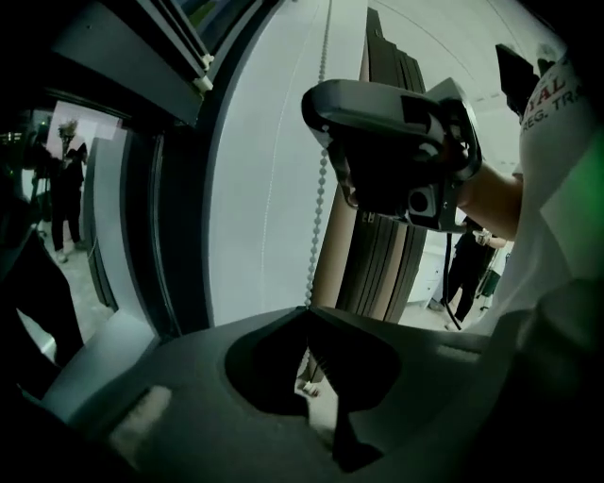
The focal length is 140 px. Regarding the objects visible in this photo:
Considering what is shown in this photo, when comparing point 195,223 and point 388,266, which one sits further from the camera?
point 388,266

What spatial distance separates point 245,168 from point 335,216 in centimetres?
22.2

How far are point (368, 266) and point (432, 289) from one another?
1.766 meters

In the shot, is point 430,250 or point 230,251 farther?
point 430,250

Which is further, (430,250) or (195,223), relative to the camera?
(430,250)

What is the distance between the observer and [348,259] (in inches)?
15.43

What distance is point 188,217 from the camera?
232 mm

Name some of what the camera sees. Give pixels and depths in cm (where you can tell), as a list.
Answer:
- bead chain (321, 188)
- panels (385, 259): 43.7 cm
- glass (67, 188)

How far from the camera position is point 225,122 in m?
0.203

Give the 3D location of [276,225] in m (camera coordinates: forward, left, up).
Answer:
(0.290, 0.054, 0.030)

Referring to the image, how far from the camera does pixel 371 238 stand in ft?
1.257

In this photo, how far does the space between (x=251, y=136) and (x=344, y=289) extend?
1.518 feet

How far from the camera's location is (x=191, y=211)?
23.0 cm

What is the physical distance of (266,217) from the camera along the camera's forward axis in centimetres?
28.0

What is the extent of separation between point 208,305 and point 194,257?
0.132 m

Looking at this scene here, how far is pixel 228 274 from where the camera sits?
0.960 ft

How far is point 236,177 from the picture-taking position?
0.796 ft

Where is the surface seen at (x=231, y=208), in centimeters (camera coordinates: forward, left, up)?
(25.7, 13.9, 6.3)
